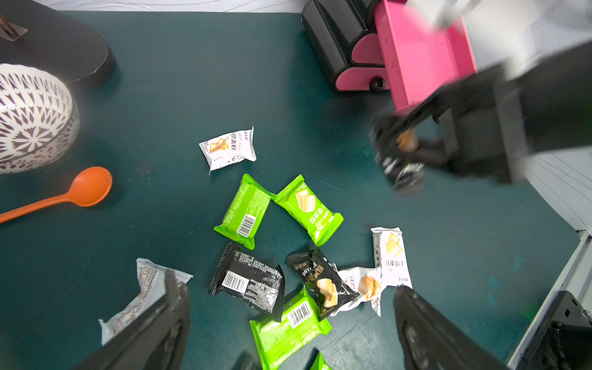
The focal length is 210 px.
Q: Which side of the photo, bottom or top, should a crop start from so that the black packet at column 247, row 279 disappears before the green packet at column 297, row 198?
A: bottom
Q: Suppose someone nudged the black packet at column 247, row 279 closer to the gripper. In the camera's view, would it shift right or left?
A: right
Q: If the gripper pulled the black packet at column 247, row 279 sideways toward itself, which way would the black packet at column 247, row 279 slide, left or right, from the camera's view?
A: right
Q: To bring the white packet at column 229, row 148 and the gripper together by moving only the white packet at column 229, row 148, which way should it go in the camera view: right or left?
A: right
